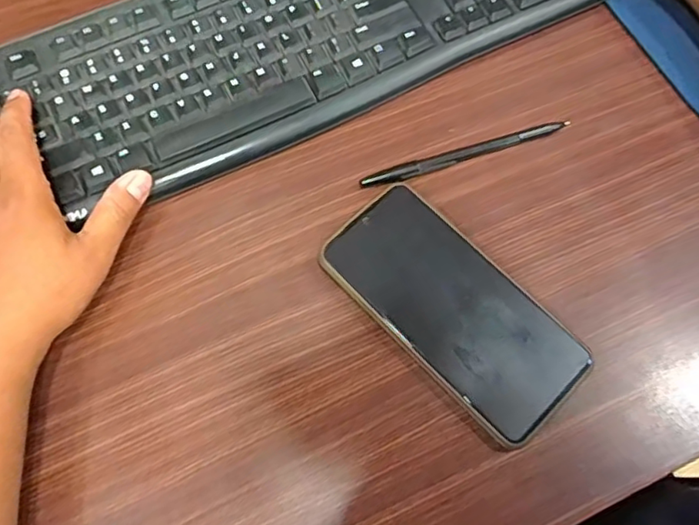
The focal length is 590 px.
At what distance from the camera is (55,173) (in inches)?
14.66

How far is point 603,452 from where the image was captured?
0.341m

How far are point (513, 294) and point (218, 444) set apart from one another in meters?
0.196

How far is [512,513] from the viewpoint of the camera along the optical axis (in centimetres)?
33.0

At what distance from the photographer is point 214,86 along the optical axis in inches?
15.61

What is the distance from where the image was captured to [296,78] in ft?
1.318

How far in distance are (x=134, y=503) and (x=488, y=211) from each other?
27.6 centimetres

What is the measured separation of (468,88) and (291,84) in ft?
0.412

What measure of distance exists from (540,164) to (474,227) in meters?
0.068

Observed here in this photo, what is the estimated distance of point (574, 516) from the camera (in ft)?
1.084

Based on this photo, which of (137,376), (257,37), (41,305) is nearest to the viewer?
(41,305)

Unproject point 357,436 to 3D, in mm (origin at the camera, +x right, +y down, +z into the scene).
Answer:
(5, 101, 340)

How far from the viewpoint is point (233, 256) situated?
374 millimetres

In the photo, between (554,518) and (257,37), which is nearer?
(554,518)

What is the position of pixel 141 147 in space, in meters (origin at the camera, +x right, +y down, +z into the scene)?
(-0.134, -0.074, 0.380)

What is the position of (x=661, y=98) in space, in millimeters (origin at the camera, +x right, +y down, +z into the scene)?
(225, -118, 423)

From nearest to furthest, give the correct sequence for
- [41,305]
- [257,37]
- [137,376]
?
[41,305]
[137,376]
[257,37]

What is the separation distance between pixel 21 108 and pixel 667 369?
0.425 metres

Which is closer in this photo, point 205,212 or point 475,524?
point 475,524

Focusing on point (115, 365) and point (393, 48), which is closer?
point (115, 365)

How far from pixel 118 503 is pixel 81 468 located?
2.9 centimetres

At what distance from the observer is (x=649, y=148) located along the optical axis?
411 mm

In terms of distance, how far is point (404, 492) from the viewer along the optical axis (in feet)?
1.086
